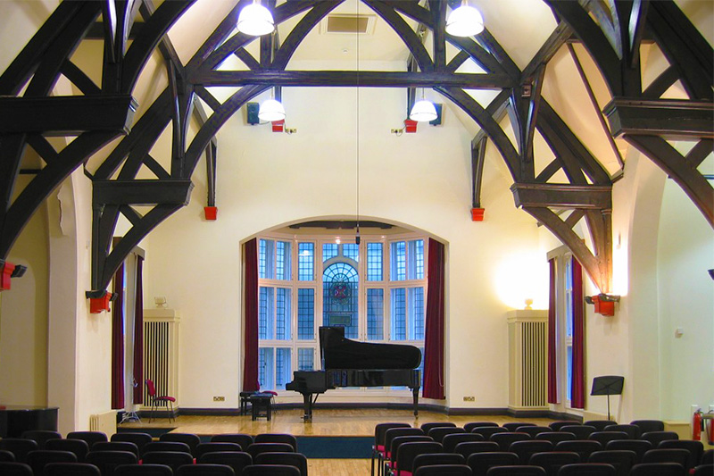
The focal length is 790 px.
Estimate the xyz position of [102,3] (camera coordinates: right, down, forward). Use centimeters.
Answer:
(-217, -200, 676)

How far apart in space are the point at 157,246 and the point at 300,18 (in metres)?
4.75

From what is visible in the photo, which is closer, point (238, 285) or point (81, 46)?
point (81, 46)

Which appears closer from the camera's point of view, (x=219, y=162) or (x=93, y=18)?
(x=93, y=18)

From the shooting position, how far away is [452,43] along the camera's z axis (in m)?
10.6

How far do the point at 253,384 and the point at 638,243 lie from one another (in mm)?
8167

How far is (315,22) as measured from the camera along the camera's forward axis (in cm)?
994

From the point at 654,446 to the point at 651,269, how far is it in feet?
12.3

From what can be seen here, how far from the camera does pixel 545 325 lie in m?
14.3

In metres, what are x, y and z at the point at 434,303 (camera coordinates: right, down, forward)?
(1.50, 1.27, 15.44)

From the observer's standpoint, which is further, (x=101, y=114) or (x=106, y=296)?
(x=106, y=296)

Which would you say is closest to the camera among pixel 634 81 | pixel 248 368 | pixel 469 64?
pixel 634 81

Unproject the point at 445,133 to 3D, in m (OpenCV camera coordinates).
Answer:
(1.64, -1.92, 14.62)

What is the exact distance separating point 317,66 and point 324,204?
2.55 m

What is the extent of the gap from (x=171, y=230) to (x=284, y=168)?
2315 millimetres

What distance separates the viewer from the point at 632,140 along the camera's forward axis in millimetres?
7195

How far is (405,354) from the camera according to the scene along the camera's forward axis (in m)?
13.6

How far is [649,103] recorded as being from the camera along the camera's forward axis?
707 centimetres

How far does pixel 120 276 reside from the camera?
12172 mm

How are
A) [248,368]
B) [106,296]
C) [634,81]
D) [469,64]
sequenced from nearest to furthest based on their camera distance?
[634,81] < [106,296] < [469,64] < [248,368]

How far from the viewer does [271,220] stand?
1436 cm

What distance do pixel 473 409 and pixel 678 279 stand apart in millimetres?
5249

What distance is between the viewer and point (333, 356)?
13.4 m
